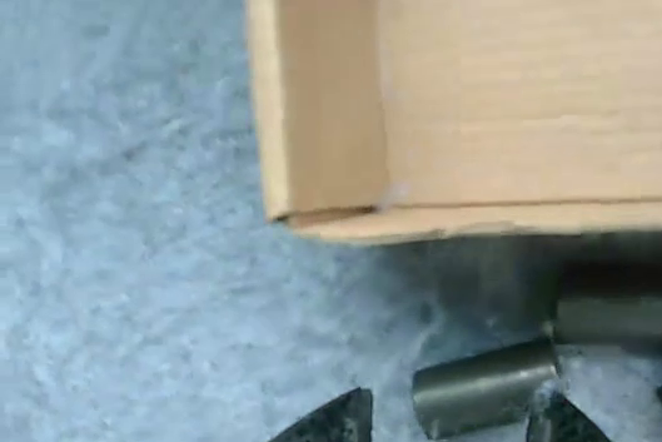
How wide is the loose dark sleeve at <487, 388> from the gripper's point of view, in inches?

Probably around 0.7 in.

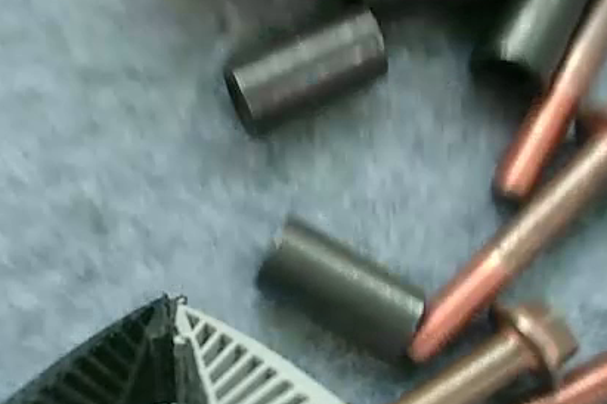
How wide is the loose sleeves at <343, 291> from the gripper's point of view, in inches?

Probably around 0.7 in.

